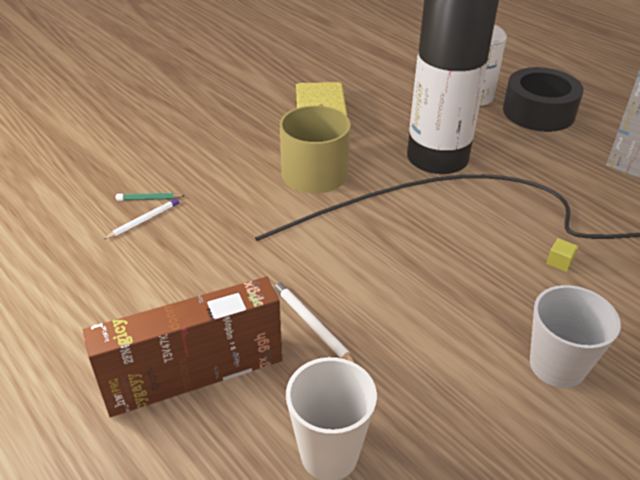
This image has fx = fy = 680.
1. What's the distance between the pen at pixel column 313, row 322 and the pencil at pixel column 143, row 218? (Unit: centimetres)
27.4
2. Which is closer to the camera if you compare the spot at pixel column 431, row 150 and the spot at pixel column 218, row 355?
spot at pixel column 218, row 355
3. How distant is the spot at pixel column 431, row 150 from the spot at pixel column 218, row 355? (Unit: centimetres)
42.8
